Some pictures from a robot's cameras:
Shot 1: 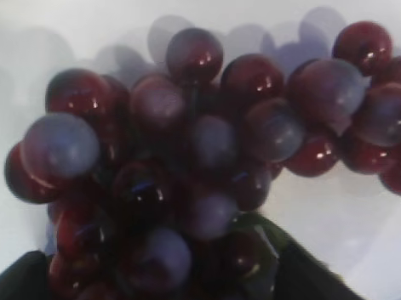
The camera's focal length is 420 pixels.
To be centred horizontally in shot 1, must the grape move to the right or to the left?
left
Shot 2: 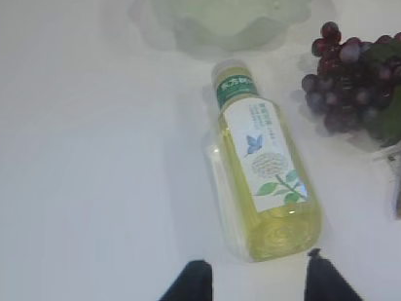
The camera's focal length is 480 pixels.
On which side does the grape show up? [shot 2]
right
